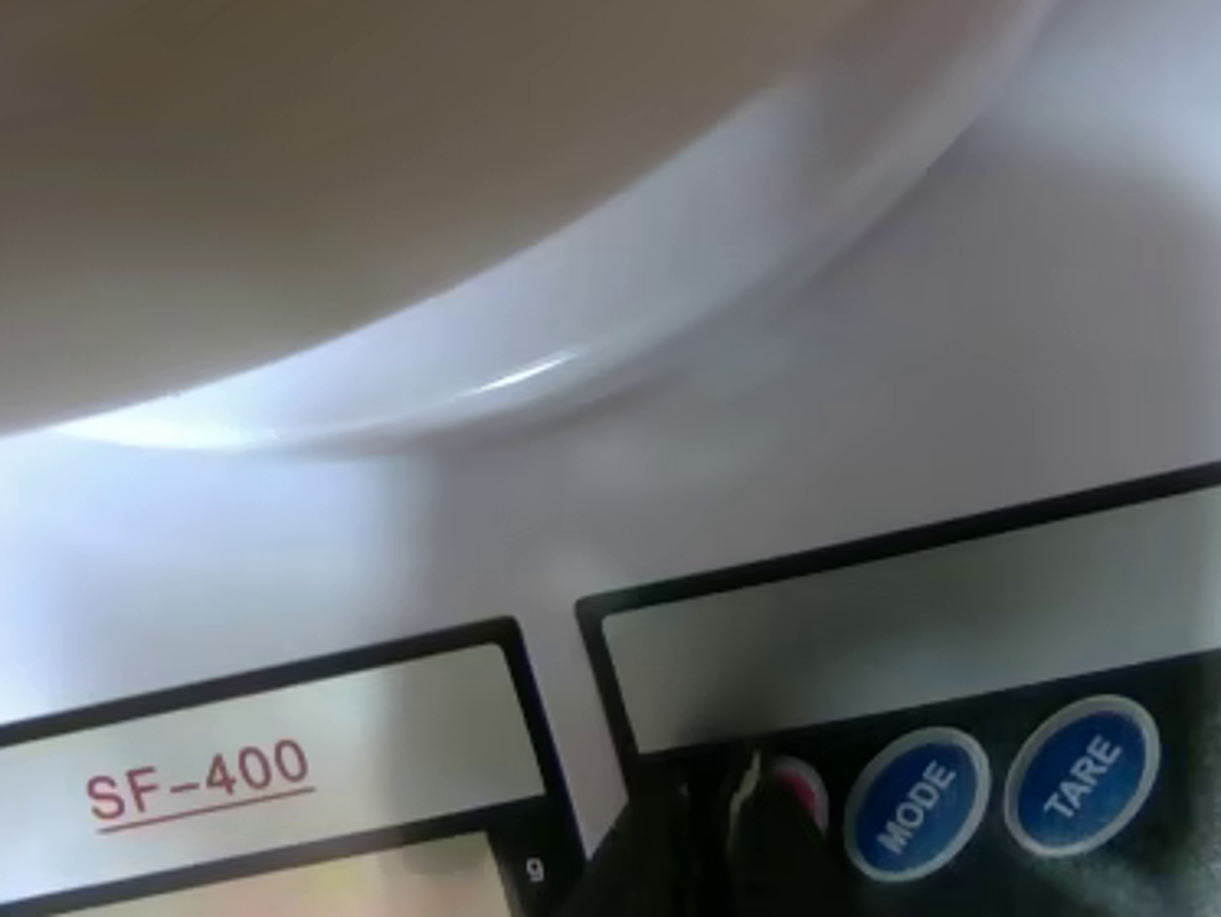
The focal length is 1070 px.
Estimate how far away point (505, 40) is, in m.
0.091
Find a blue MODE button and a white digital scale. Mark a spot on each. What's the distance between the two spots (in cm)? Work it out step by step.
Blue MODE button: pixel (918, 800), depth ~ 9.2 cm
White digital scale: pixel (1003, 538), depth ~ 8.8 cm
Offset in the image plane ~ 2.4 cm
Depth offset = 9.2 - 8.8 = 0.4 cm
Straight-line distance = sqrt(offset in the image plane**2 + depth offset**2) = sqrt(2.4**2 + 0.4**2) = 2.4 cm
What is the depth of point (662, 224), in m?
0.090
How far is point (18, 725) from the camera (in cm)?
10.0
